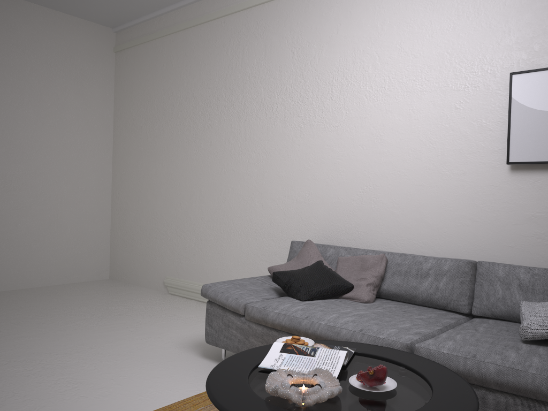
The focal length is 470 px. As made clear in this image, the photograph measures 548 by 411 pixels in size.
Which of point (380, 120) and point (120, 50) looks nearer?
point (380, 120)

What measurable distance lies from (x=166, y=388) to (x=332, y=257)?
144cm

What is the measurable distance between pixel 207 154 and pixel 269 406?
373cm

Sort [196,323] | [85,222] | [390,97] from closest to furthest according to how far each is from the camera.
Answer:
[390,97] → [196,323] → [85,222]

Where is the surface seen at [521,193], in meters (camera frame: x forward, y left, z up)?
(2.98, -1.44, 0.08)

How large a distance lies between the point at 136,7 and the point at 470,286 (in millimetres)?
4675

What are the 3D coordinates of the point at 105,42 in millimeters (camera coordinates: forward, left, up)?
(5998, 2370, 2068)

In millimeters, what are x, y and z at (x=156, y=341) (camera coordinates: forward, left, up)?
(3563, 1025, -1016)

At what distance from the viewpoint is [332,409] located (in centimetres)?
147

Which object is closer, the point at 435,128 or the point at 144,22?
the point at 435,128

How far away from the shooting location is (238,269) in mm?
4605

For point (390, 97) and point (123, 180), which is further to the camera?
point (123, 180)

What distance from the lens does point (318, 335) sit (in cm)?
253

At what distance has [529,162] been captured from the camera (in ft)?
9.49

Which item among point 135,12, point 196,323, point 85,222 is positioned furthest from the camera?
point 85,222

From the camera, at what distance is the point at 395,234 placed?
3538 mm

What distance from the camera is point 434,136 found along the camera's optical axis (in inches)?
132

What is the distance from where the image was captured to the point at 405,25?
138 inches

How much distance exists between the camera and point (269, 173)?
4.36 metres

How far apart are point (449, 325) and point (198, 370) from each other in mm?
1554

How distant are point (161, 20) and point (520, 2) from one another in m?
3.93

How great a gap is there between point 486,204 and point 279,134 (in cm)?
193

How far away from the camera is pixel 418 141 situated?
11.3 ft
